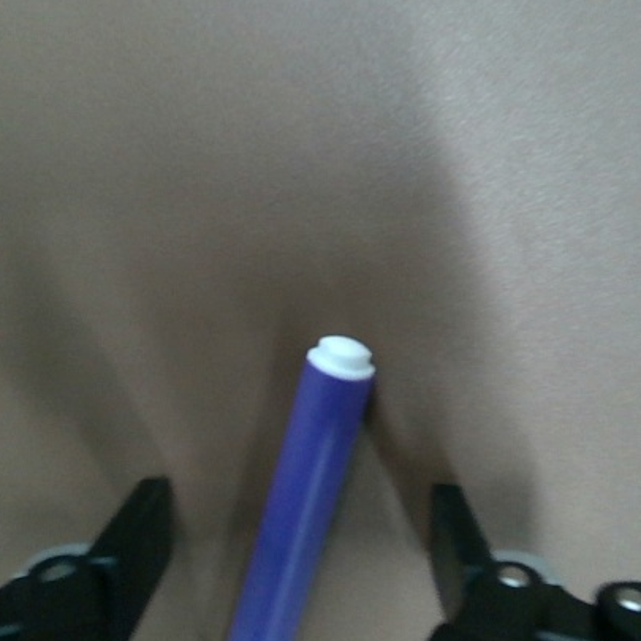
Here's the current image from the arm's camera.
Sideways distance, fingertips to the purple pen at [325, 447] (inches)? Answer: Right: 0.3 inches
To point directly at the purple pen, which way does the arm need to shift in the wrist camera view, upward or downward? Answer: Up
